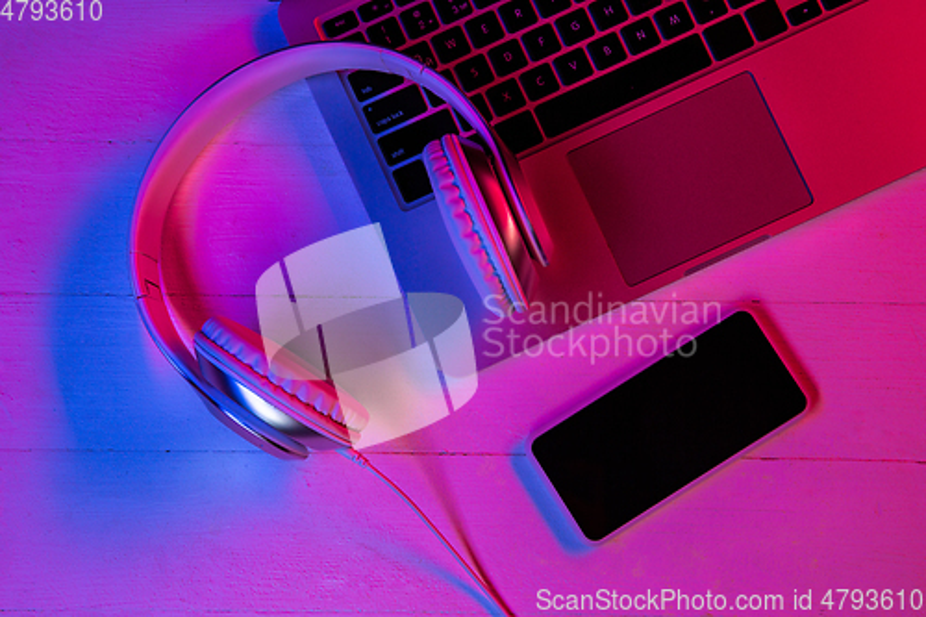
<question>How wide do my fingers need to spread to hold the smartphone in mm? Number only.</question>
<answer>65</answer>
<question>How wide is the headphone, so I know how far to open the claw in mm? Number only.</question>
<answer>179</answer>
<question>Which one is more in the foreground, the keyboard key at (623, 86) or the headphone ear cup at (476, 217)?</question>
<answer>headphone ear cup</answer>
